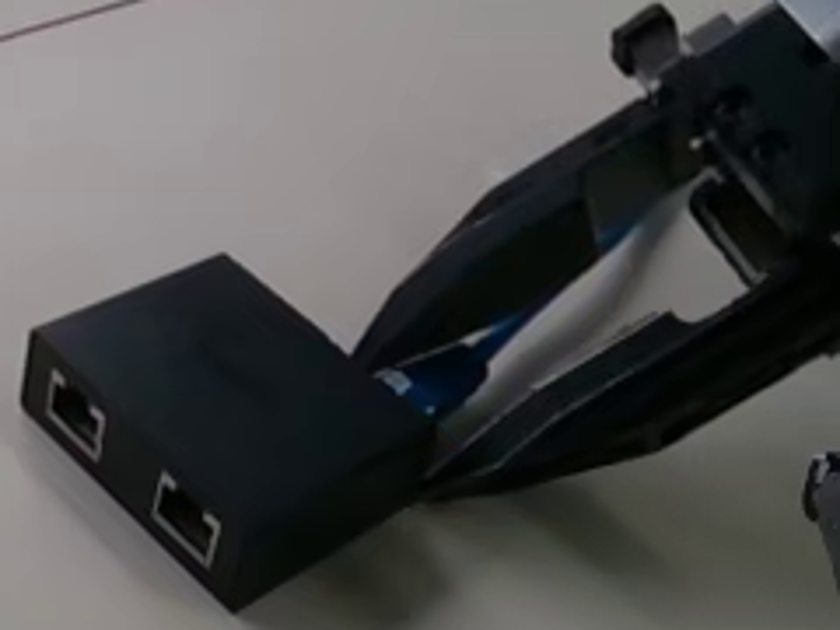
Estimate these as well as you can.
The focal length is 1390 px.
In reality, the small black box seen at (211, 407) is 2.3 inches wide.
